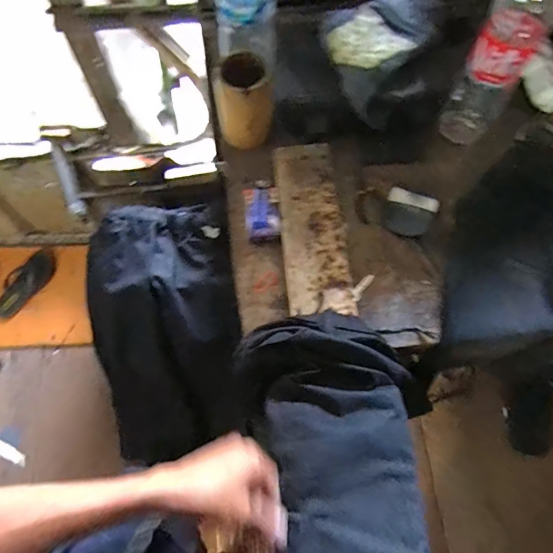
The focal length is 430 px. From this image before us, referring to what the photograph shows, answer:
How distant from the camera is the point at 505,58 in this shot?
622 mm

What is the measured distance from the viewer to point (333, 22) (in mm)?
747

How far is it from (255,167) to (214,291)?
46.1 cm

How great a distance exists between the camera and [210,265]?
1.11 m

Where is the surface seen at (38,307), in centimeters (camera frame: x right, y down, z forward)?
(-83.5, 11.0, 149.5)

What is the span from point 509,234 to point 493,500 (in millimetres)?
1031

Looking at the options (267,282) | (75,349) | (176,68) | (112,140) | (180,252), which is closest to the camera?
(267,282)

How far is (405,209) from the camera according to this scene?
0.73 metres

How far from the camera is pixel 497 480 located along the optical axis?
1323 mm

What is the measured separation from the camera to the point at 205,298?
1.12 m

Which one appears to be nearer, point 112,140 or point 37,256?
point 112,140

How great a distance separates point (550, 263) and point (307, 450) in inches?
18.33

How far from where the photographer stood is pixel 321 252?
26.52 inches

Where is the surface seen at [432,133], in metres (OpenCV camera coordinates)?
(0.274, -0.252, 0.748)

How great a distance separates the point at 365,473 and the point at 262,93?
569mm

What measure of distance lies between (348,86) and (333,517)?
64.7 centimetres

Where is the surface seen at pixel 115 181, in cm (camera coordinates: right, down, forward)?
(-48.9, -28.8, 128.8)

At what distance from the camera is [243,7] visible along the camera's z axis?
61.3 centimetres

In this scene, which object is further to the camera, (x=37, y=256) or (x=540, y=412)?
(x=37, y=256)

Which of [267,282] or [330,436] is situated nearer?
[330,436]

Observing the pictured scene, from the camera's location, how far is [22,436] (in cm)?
138.8

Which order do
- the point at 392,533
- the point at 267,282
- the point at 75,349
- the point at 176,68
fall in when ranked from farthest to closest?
1. the point at 75,349
2. the point at 176,68
3. the point at 267,282
4. the point at 392,533

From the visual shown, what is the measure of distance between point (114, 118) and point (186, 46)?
0.37 metres
